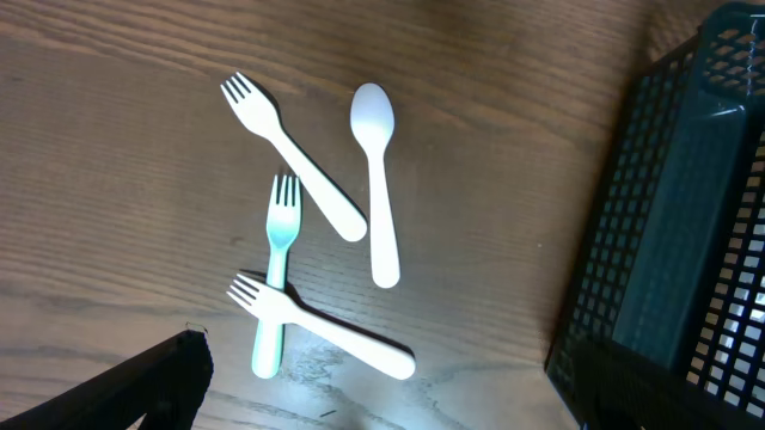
- Would the claim 'the fork seen at (254, 108) sits to the left of the white handle seen at (389, 358) from the camera's view' be a mistake?
= no
- Reading the image line by line, starting at the top like a page of text, which of the fork seen at (254, 108) or the white handle seen at (389, 358) comes later?
= the white handle
- Going to the fork seen at (254, 108) and then back again, does the gripper move leftward first, in the camera's view?
= yes
